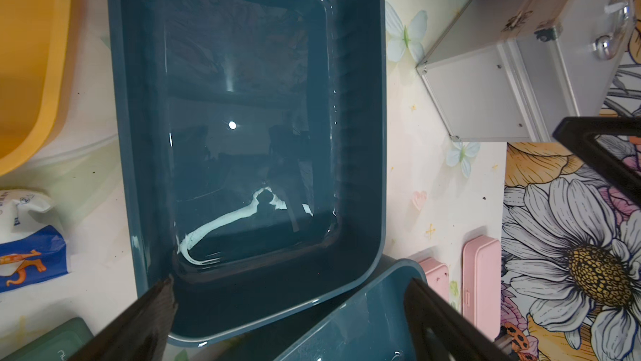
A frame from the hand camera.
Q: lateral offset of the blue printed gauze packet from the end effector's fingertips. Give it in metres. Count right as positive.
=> -0.20
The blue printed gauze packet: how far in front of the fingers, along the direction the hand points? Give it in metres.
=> 0.07
